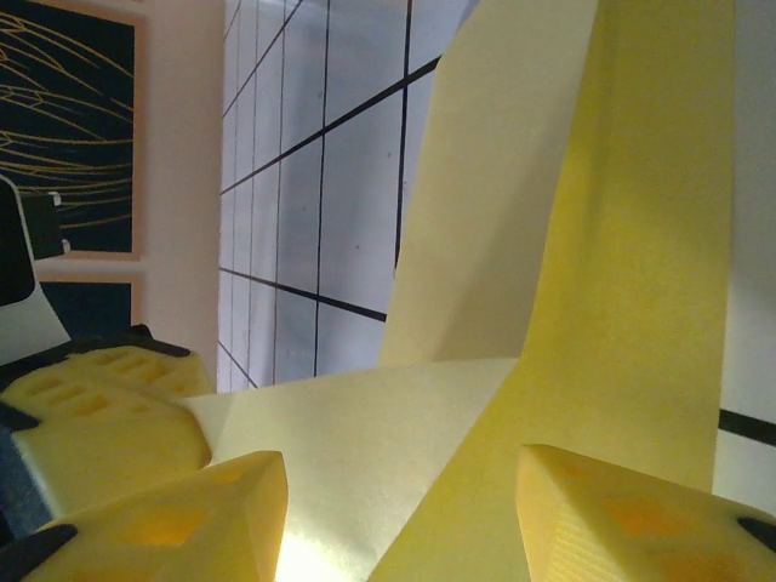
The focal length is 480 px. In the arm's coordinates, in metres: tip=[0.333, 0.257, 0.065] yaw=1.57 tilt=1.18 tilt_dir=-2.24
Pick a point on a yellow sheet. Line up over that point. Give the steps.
Yellow sheet: at (612, 382)
Going straight down, the gripper lands at: (585, 447)
Error right in the picture ≈ 0.010 m
Error up in the picture ≈ 0.016 m
Picture right, in the arm's axes = (cos(yaw), sin(yaw)) = (cos(1.57), sin(1.57)) = (0.001, 1.000)
Picture up, in the arm's axes = (-sin(yaw), cos(yaw)) = (-1.000, 0.001)
Move = error right * picture right + error up * picture up = 0.010 * (0.001, 1.000) + 0.016 * (-1.000, 0.001) = (-0.016, 0.010) m
Goal = tip + move = (0.333, 0.257) + (-0.016, 0.010) = (0.317, 0.267) m
Length of the move = sqrt((-0.016)^2 + 0.010^2) = 0.019 m
Lined up before the move (within 0.02 m)? 0.019 < 0.02, so yes
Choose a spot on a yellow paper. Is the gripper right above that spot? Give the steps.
Yellow paper: at (505, 90)
Going straight down, the gripper lands at: (585, 447)
Error right in the picture ≈ -0.016 m
Error up in the picture ≈ 0.102 m
Picture right, in the arm's axes = (cos(yaw), sin(yaw)) = (cos(1.57), sin(1.57)) = (0.001, 1.000)
Picture up, in the arm's axes = (-sin(yaw), cos(yaw)) = (-1.000, 0.001)
Move = error right * picture right + error up * picture up = -0.016 * (0.001, 1.000) + 0.102 * (-1.000, 0.001) = (-0.102, -0.016) m
Goal = tip + move = (0.333, 0.257) + (-0.102, -0.016) = (0.231, 0.241) m
Length of the move = sqrt((-0.102)^2 + (-0.016)^2) = 0.103 m
Lined up (within 0.02 m)? 0.103 >= 0.02, so no
